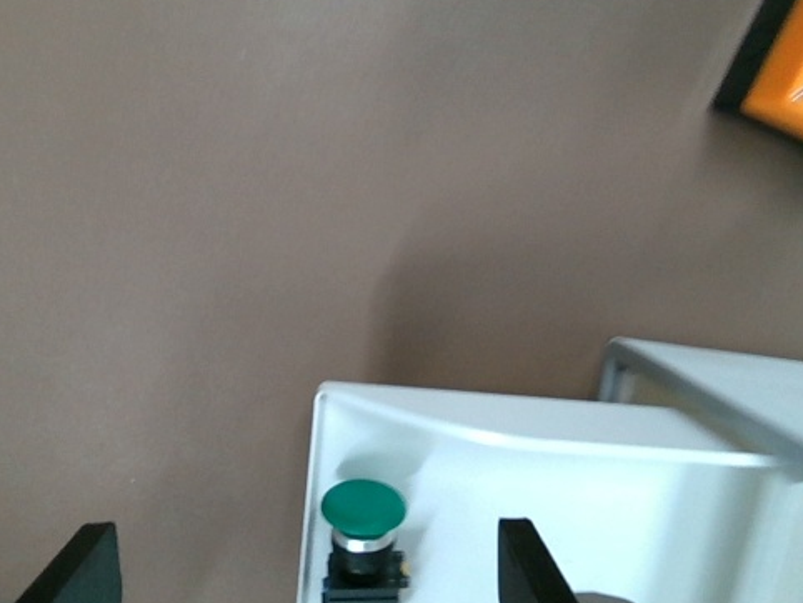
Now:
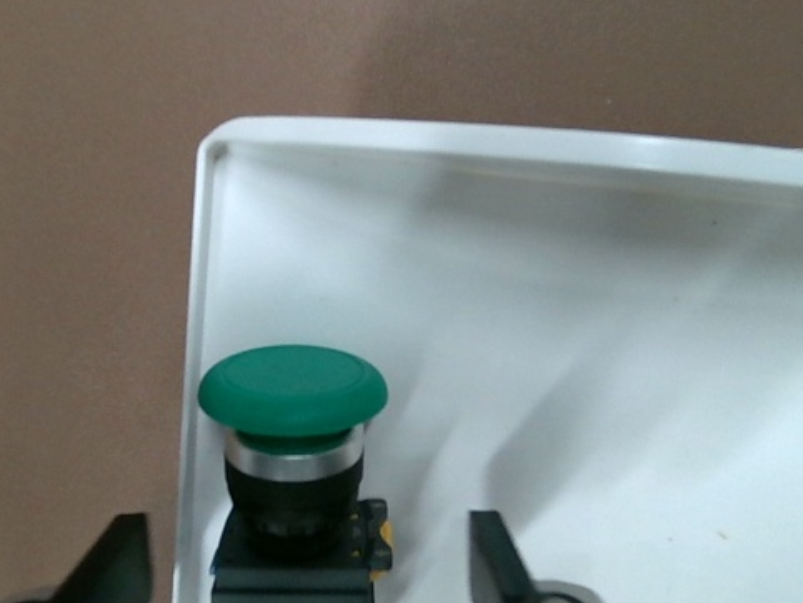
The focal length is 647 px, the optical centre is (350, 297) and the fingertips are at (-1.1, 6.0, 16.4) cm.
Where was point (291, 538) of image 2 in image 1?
[363, 575]
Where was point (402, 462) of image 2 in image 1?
[409, 531]
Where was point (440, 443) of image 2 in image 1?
[429, 522]
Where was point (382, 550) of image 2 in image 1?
[403, 578]
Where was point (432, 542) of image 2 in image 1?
[426, 569]
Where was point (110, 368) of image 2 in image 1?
[231, 460]
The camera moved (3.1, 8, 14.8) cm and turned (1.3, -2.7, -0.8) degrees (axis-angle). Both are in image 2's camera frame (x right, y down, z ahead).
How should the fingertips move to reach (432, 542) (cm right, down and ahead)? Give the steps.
Match in image 1: (426, 569)
Lens distortion: small
Without the rotation = (426, 569) rotated by (-1.3, 2.7, 0.8) degrees = (454, 590)
Parallax in y = 590 - 542 = 48 px
Pixels from centre = 590 - 297 = 293 px
Depth = (focal length * move down - pixels from centre * move ahead) / parallax = (647 * 8 - 293 * 14.8) / 48 = (5176 - 4336.4) / 48 = 839.6 / 48 = 17.5 cm
Right of the camera = (x - centre x) * depth / focal length = (432 - 350) * 17.5 / 647 = 2.2 cm
Down from the camera = (y - centre y) * depth / focal length = (542 - 297) * 17.5 / 647 = 6.6 cm
Offset = (right, down, depth) - fingertips = (2.2, 6.6, 17.5) - (-1.1, 6.0, 16.4) = (3.3, 0.6, 1.1) cm
Would the fingertips close on that exact spot? maybe
